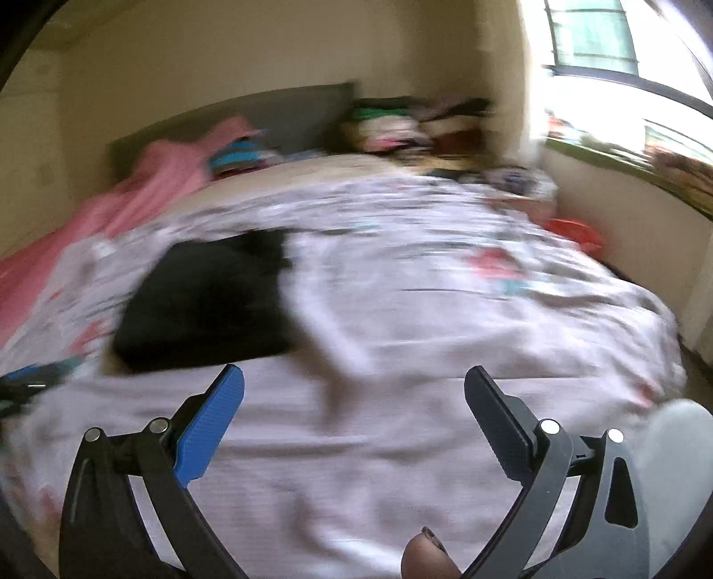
Let me know the depth of the spot at (x=386, y=525). In cm, please. Number only.

10.7

I'd like the distance from the camera to the spot at (x=202, y=183). In cm, please. Number only.

131.0

Estimate the distance between the camera and the spot at (x=409, y=350). In cm, please. Number only.

19.7

is the spot at (x=338, y=406) behind the spot at (x=437, y=254) depth-wise

No

